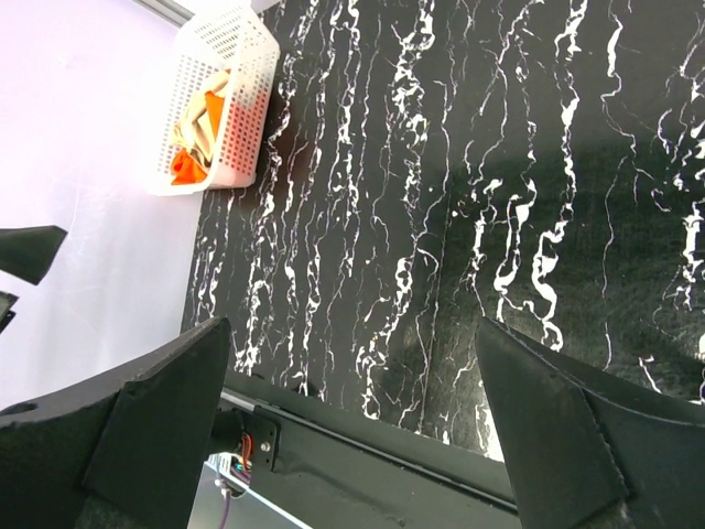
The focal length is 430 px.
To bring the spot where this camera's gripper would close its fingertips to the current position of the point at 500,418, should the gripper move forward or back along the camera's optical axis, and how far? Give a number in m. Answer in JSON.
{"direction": "back", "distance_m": 0.023}

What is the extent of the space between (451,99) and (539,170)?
15.5 cm

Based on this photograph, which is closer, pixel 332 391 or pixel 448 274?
pixel 448 274

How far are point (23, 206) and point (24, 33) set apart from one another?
11.25 inches

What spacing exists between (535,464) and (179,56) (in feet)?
3.248

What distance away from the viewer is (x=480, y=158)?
1.615ft

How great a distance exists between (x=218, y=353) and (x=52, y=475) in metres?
0.074

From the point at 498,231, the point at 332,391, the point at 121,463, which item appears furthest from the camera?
the point at 332,391

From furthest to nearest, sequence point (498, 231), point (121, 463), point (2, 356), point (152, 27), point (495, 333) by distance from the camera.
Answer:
1. point (152, 27)
2. point (2, 356)
3. point (498, 231)
4. point (495, 333)
5. point (121, 463)

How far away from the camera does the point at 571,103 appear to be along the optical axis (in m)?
0.435

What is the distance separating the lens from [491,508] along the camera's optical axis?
1.385 feet

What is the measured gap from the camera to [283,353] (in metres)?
0.661

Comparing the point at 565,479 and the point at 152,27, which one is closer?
the point at 565,479

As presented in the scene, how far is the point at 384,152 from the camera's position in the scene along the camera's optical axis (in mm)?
590

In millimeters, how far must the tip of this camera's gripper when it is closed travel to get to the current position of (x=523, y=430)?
64

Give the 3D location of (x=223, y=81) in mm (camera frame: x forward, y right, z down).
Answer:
(783, -245, -344)

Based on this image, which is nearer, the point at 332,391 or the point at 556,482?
the point at 556,482

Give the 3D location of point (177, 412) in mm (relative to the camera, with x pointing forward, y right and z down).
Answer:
(105, -44, 35)

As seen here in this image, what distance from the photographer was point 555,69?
45.1 cm

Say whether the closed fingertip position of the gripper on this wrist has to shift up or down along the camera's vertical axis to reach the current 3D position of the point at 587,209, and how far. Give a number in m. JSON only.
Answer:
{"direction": "up", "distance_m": 0.076}

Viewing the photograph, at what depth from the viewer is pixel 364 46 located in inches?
25.62

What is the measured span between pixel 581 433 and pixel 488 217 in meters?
0.417

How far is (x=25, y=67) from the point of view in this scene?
71.5 centimetres

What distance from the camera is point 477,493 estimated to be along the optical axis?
435 mm

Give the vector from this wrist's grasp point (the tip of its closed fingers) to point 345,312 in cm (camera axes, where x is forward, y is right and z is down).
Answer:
(44.3, -1.4, 4.0)

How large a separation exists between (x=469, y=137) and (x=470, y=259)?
5.78 inches

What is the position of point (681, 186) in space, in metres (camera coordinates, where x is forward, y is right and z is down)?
(0.363, 0.276, -0.070)
